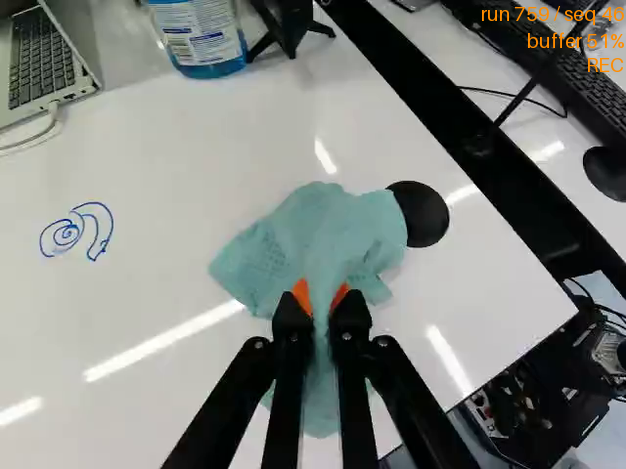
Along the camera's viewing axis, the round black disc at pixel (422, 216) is 28.2 centimeters out.
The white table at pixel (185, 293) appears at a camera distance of 24.7 centimeters.
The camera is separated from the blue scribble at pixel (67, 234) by 26.3 centimeters.
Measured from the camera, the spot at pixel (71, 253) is 25.6 centimeters away.
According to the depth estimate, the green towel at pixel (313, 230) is 19.0 centimeters from the camera.
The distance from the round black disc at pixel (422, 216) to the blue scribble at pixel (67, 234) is 41.7 centimeters.
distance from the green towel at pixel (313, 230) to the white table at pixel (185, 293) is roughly 16.2 centimeters
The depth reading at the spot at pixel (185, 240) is 26.6 centimeters.
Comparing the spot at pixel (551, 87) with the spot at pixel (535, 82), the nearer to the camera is the spot at pixel (535, 82).
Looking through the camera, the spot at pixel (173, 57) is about 31.8 centimeters away.
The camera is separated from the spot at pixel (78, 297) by 24.1 centimeters.
